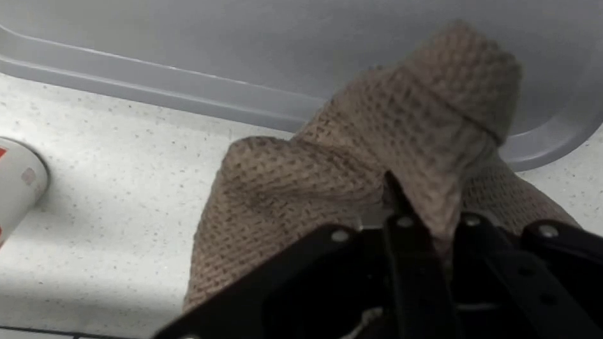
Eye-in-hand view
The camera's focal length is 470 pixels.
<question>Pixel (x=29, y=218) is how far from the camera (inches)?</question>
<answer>15.0in.</answer>
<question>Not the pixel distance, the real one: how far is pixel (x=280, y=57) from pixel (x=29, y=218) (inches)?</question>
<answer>9.7in.</answer>
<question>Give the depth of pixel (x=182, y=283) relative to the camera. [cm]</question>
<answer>42.1cm.</answer>
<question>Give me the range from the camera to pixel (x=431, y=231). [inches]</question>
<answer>4.9in.</answer>
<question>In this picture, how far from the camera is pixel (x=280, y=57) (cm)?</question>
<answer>28.9cm.</answer>
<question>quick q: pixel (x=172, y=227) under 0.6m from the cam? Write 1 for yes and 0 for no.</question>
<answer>1</answer>
